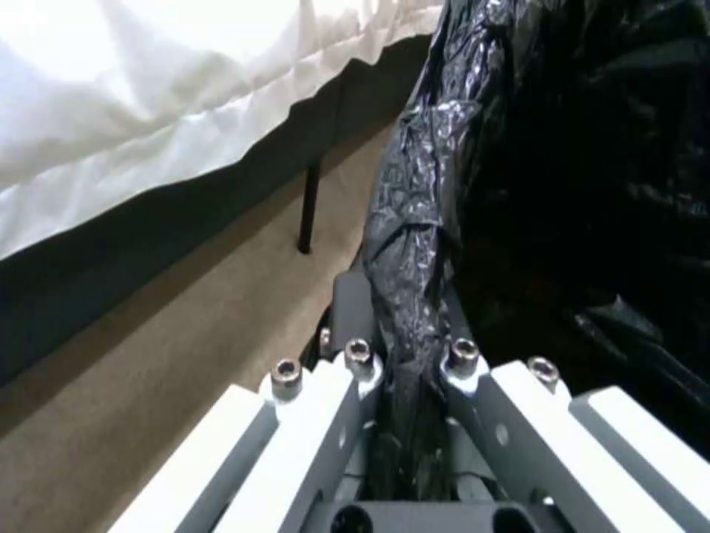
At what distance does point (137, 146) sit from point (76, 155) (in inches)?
1.47

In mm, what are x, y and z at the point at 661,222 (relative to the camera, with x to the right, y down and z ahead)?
(152, -16, 178)

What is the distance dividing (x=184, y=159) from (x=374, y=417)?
24.5 centimetres

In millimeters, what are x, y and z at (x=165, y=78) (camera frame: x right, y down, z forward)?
(-122, -90, 232)

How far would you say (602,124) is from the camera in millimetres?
176

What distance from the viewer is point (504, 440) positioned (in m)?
0.08

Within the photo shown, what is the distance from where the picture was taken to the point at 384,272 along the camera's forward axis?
0.364ft

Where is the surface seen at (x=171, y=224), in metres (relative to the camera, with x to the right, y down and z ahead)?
(-0.190, -0.031, 0.376)

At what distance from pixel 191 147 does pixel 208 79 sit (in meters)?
0.04

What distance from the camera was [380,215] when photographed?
4.72 inches

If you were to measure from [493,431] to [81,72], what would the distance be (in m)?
0.23

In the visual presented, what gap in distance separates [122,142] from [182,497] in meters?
0.23

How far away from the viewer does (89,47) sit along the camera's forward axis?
19.2 cm

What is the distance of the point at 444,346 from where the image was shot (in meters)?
0.10

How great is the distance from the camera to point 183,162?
0.917 feet

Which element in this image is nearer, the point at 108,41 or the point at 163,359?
the point at 108,41

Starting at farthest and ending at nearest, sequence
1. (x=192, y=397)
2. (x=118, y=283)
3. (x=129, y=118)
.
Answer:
(x=192, y=397) → (x=118, y=283) → (x=129, y=118)

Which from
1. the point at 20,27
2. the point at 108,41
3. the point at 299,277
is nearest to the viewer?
the point at 20,27

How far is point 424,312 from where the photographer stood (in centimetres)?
10.3

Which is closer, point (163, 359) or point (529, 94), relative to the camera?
point (529, 94)

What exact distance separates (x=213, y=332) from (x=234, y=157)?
0.35m

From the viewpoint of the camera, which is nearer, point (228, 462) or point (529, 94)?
point (228, 462)

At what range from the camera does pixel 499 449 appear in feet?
0.27
